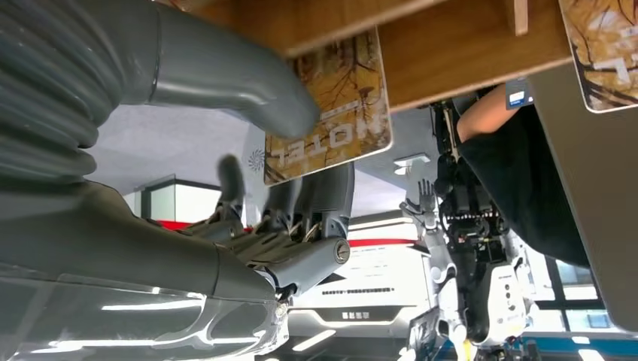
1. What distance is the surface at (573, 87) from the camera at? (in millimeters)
190
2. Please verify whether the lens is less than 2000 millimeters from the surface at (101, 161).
no
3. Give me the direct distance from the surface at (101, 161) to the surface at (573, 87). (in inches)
125.1
